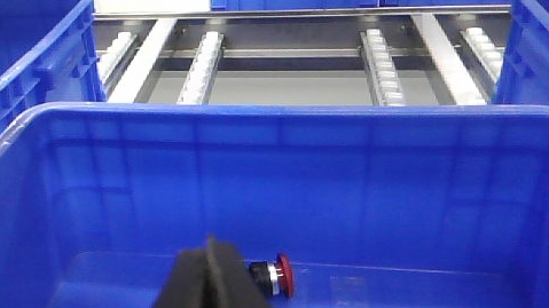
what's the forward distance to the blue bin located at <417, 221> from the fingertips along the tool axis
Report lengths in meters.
approximately 0.328 m
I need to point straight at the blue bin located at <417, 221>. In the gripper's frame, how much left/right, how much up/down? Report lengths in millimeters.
right 182 mm; down 167 mm
